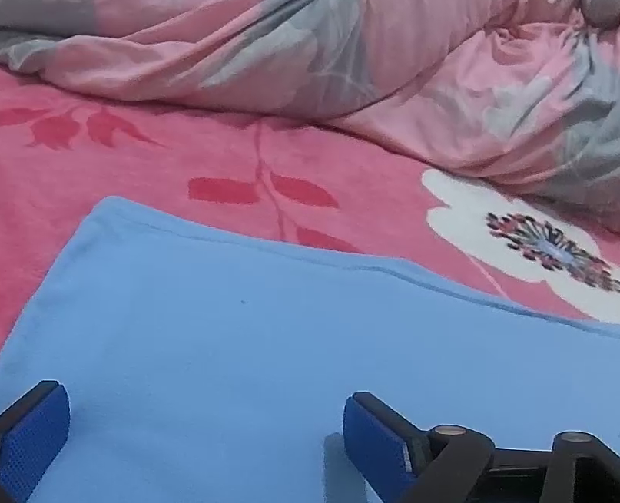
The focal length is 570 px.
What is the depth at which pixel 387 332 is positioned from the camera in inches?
8.88

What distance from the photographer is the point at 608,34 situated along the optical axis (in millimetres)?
633

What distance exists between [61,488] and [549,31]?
0.695 meters

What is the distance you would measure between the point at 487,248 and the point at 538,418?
20.7 cm

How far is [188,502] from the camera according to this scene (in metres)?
0.124

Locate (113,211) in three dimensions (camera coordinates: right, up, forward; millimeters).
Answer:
(-85, 18, 242)

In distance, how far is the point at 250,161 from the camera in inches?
15.97

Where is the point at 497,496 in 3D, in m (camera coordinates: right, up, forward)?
(0.035, -0.042, 0.093)

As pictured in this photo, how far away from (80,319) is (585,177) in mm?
504

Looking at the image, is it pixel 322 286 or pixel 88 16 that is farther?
pixel 88 16

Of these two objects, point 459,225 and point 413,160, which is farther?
point 413,160

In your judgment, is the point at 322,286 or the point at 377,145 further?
the point at 377,145

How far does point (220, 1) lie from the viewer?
44.4 cm

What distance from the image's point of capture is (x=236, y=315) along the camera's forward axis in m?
0.203

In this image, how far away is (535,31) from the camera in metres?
0.614

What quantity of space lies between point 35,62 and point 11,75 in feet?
0.083

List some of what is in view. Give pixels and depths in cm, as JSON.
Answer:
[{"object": "light blue garment", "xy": [280, 342], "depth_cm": 19.7}]

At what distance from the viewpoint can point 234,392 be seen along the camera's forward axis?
0.543 feet
